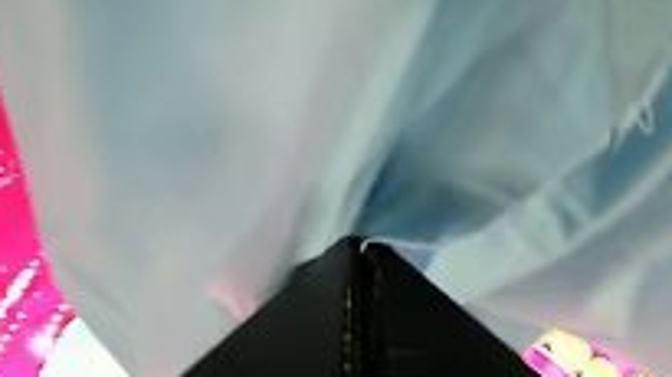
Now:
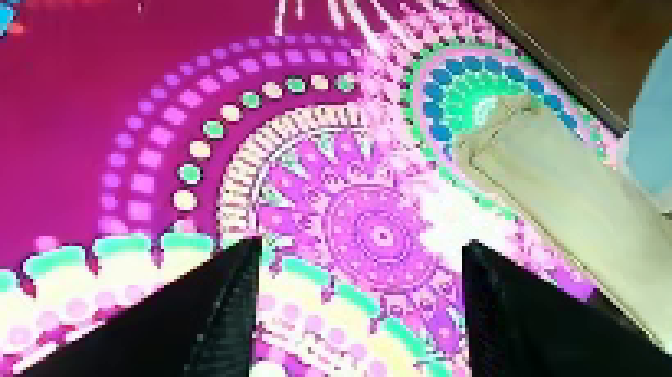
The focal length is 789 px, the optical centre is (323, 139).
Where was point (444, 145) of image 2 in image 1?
out of view
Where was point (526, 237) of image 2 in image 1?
out of view
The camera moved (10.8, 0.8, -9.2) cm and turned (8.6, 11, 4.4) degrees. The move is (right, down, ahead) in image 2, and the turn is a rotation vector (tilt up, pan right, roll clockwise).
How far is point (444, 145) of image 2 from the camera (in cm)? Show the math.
Same point in image 1: out of view, so can't triangulate
Depth: about 96.5 cm
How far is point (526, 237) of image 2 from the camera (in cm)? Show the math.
Same point in image 1: out of view, so can't triangulate
Depth: about 91.3 cm
